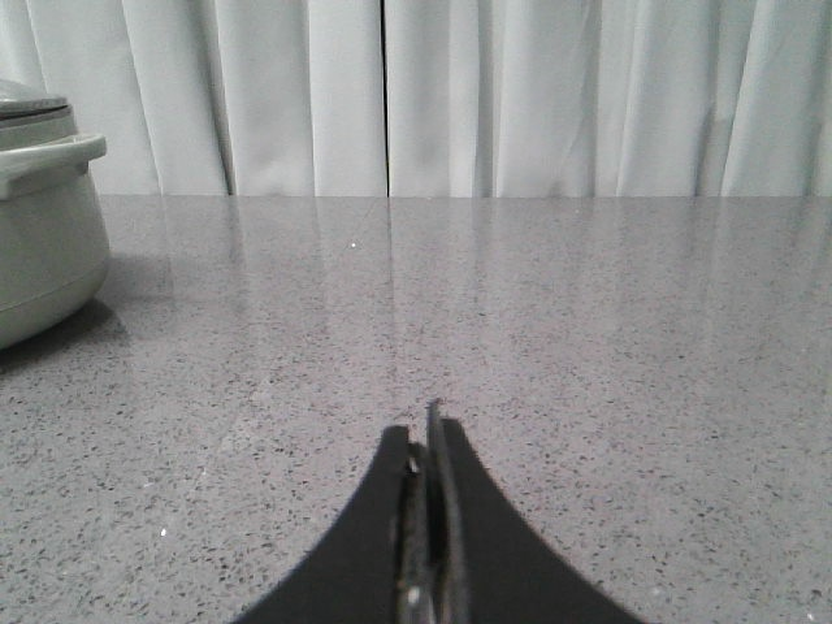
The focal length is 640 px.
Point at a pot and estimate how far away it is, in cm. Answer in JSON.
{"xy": [39, 221], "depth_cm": 36.8}
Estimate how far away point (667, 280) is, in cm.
49.4
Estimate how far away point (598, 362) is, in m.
0.370
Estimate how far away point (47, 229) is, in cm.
37.4
